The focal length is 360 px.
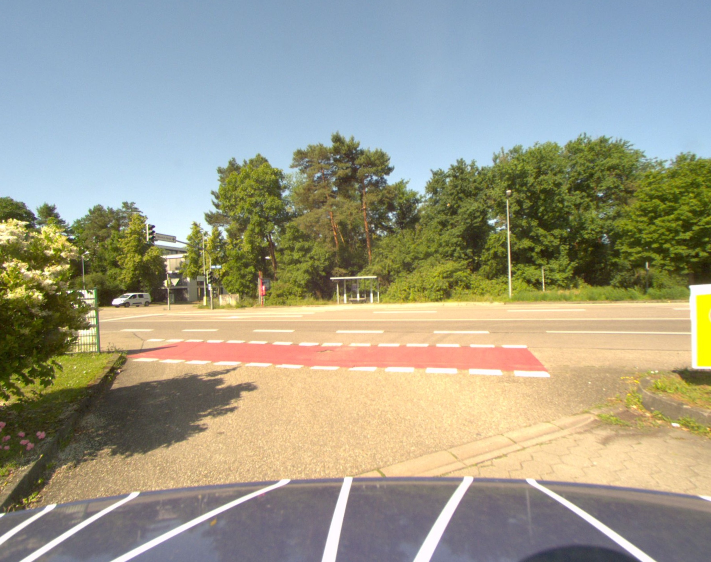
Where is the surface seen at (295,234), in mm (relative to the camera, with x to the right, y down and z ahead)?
(-5889, -4449, 34806)

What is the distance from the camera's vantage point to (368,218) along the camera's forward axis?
44.1m

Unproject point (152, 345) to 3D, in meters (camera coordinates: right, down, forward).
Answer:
(-6.07, 1.93, 10.43)

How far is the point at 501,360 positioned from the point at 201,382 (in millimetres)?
5778

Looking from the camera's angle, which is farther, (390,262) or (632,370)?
(390,262)

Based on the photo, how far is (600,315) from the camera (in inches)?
530

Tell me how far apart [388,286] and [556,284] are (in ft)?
50.9

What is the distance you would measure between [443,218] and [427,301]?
12400mm

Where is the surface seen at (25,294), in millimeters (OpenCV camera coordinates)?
(-2852, 115, 3013)

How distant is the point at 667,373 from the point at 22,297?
8658mm

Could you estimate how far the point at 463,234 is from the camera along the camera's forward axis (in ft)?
119

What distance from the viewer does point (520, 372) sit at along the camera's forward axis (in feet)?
20.3

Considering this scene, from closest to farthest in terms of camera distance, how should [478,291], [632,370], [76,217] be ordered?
1. [632,370]
2. [478,291]
3. [76,217]

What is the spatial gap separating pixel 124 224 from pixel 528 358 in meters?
68.4

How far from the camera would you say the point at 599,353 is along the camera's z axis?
7.49 m

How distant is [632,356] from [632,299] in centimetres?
1795

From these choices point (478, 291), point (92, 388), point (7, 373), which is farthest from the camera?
point (478, 291)

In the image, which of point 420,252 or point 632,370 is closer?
point 632,370

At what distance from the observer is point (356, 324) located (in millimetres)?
13328

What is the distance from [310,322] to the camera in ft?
47.9

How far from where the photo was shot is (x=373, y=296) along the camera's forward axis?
3296cm

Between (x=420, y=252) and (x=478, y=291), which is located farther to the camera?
(x=420, y=252)

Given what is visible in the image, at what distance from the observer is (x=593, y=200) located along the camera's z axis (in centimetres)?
3834
